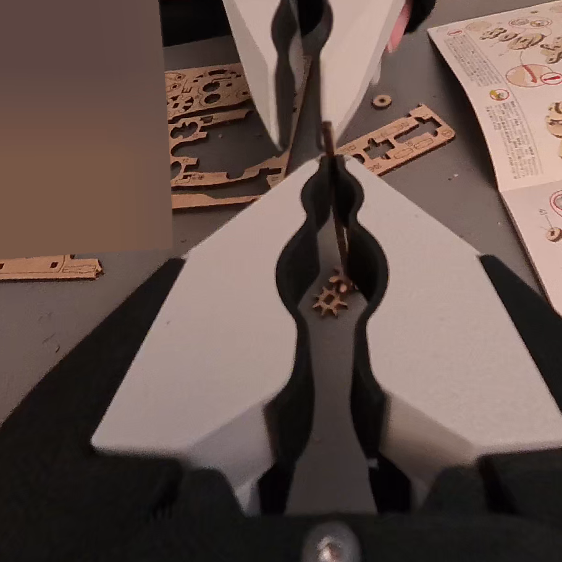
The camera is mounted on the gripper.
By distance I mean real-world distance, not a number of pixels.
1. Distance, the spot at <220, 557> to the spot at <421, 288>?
Approx. 0.052 m.
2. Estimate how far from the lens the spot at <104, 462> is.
Approx. 0.070 m.
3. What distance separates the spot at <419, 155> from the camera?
Approx. 0.230 m.
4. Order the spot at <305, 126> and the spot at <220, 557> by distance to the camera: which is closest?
The spot at <220, 557>.
